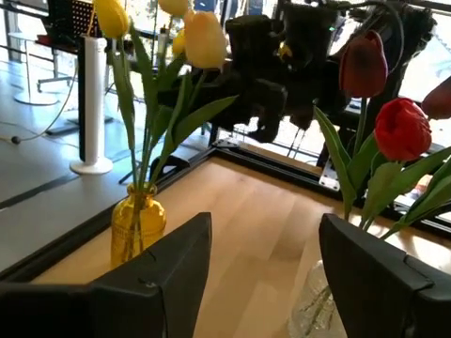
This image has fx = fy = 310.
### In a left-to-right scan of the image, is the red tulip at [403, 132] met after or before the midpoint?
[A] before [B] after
[B] after

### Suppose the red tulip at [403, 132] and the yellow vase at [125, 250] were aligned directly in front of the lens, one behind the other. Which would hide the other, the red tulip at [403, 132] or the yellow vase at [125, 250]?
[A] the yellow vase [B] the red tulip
[B] the red tulip

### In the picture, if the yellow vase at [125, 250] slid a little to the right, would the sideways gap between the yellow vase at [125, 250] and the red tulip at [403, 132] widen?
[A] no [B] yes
[A] no

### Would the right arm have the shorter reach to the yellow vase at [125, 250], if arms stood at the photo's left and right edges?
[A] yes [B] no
[B] no

